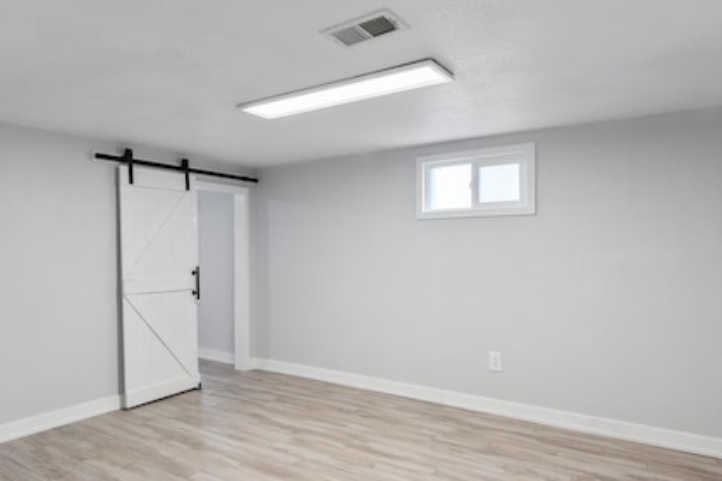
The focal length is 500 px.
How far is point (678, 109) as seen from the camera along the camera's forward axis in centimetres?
376

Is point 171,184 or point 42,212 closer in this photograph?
point 42,212

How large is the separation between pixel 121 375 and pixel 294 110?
2779mm

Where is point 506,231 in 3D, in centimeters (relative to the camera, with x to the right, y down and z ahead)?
(117, -8, 439)

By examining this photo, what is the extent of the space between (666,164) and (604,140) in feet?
1.41

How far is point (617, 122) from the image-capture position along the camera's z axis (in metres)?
4.00

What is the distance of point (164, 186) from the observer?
4.58 metres

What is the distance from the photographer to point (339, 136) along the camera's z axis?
422cm

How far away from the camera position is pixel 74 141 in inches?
152

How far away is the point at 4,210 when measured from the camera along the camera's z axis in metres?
3.39

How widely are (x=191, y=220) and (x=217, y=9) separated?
10.6 feet

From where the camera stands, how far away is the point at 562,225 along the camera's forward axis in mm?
4177

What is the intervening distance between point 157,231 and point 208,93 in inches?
79.6

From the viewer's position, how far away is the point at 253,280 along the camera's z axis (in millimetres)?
5732

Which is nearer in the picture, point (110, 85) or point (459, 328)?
point (110, 85)

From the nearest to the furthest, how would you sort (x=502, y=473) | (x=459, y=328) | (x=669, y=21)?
(x=669, y=21) → (x=502, y=473) → (x=459, y=328)

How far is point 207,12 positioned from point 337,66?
80 centimetres

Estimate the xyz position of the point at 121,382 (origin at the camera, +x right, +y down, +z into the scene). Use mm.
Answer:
(-2121, 1253, 4187)

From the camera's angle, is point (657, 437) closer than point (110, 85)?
No

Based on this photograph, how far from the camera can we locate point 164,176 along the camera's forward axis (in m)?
4.57

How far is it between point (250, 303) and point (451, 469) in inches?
124

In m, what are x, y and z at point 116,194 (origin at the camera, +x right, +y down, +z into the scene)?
(-2.17, -0.40, 4.19)

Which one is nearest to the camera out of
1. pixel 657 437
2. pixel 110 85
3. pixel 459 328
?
pixel 110 85
